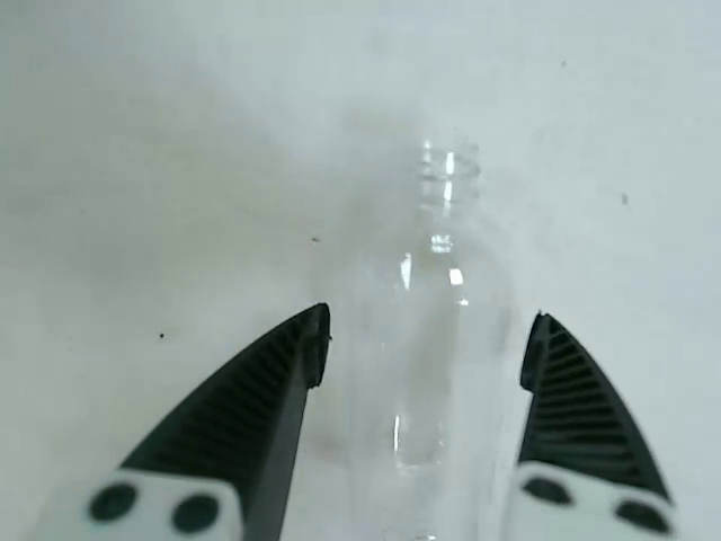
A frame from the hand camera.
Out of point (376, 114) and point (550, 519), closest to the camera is point (550, 519).
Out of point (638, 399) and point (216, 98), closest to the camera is point (216, 98).
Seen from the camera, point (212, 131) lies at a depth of 14.0 cm.
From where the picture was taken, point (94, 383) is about 16.0 cm away.
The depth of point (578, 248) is 15.1 cm.
